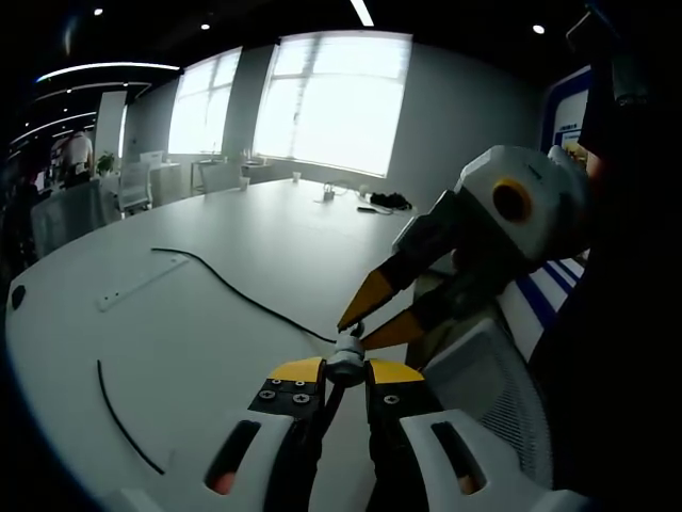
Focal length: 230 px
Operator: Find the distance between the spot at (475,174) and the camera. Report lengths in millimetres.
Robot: 118
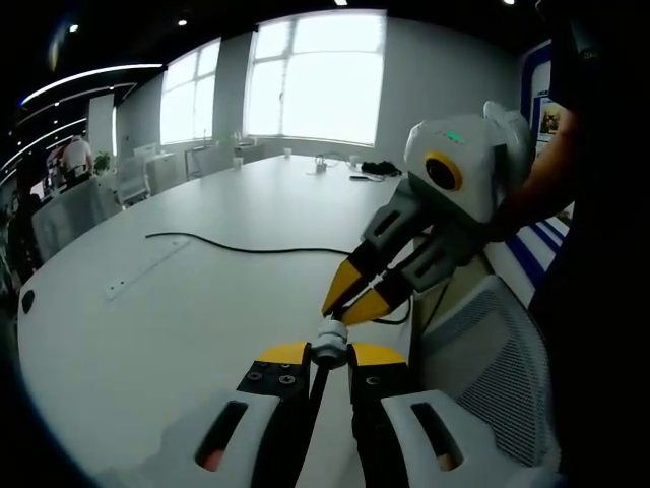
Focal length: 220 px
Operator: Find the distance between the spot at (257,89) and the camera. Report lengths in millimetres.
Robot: 2284
